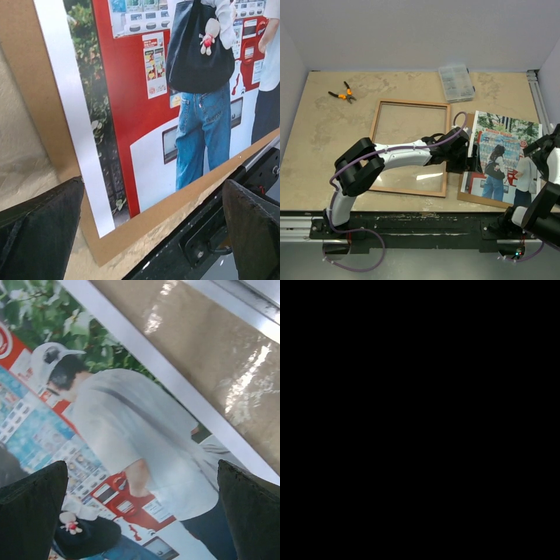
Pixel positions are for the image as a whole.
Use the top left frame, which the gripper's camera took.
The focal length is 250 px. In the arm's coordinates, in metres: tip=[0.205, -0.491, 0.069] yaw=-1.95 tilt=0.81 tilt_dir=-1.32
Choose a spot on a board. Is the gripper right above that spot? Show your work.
Board: pixel (32, 105)
Where the gripper would land: (113, 156)
Gap right in the image: about -0.046 m
Gap up in the image: about 0.045 m
Image right, in the arm's axes = (cos(yaw), sin(yaw)) = (cos(-1.95), sin(-1.95)) = (-0.370, -0.929)
Image up, in the arm's axes = (-sin(yaw), cos(yaw)) = (0.929, -0.370)
Move = gap right * image right + gap up * image up = -0.046 * (-0.370, -0.929) + 0.045 * (0.929, -0.370) = (0.059, 0.026) m
New position = tip + move = (0.205, -0.491) + (0.059, 0.026) = (0.264, -0.465) m
Length of the move = sqrt(0.059^2 + 0.026^2) = 0.064 m
Lined up (within 0.02 m)? 0.064 >= 0.02, so no
